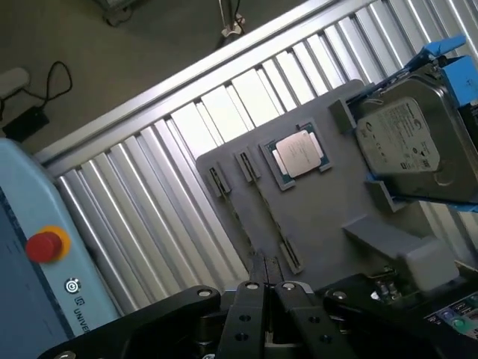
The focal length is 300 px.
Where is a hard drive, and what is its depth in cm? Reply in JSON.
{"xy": [407, 142], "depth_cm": 23.5}
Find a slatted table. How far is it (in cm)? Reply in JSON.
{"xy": [247, 96], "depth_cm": 33.7}
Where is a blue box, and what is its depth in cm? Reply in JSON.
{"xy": [54, 213], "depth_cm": 30.3}
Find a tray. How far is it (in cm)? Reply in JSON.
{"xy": [329, 218], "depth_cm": 33.2}
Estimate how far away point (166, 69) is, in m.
1.168
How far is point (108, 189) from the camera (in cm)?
34.6
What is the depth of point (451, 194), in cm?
21.6
